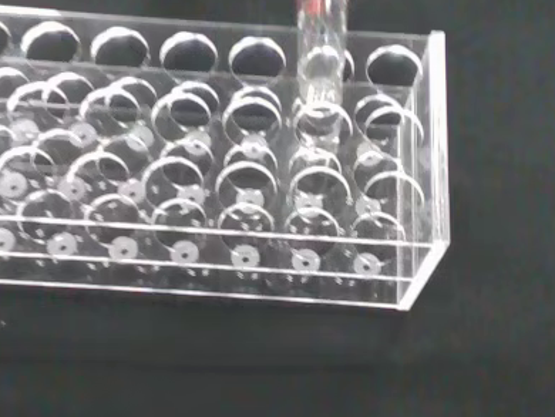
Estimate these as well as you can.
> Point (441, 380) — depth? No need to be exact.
0.33 m
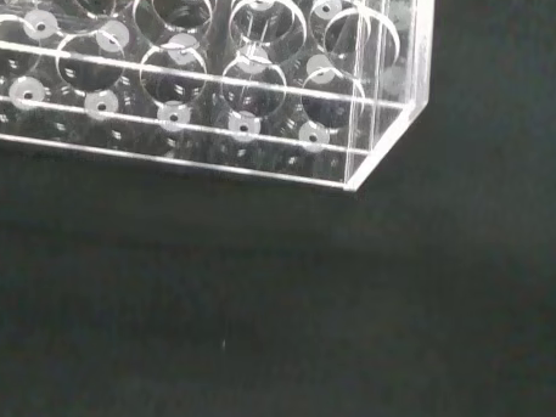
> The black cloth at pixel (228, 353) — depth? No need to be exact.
0.24 m
